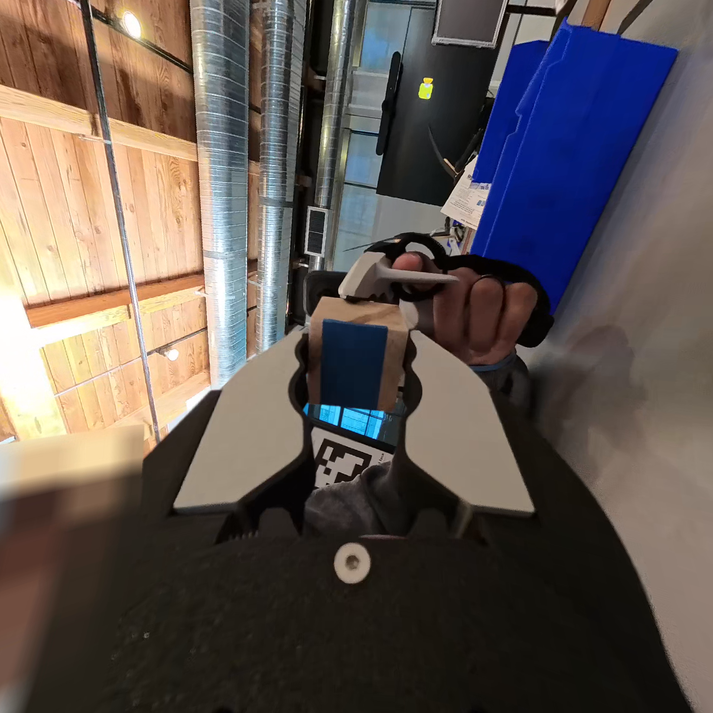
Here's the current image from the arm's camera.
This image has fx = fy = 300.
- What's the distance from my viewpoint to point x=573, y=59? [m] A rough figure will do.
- about 0.3 m
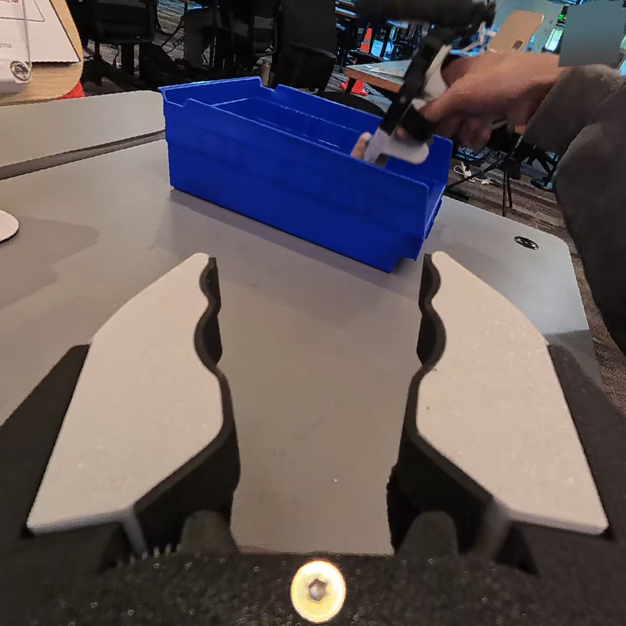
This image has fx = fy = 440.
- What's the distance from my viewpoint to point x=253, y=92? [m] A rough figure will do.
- about 0.6 m
